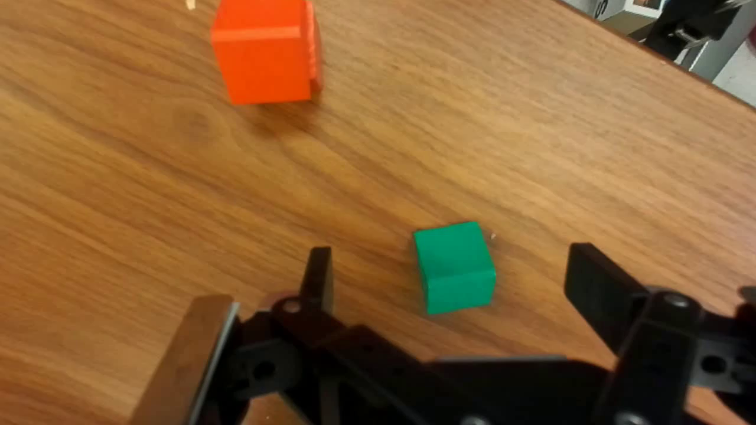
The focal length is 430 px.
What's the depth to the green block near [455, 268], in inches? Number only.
7.0
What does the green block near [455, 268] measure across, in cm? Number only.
3.1
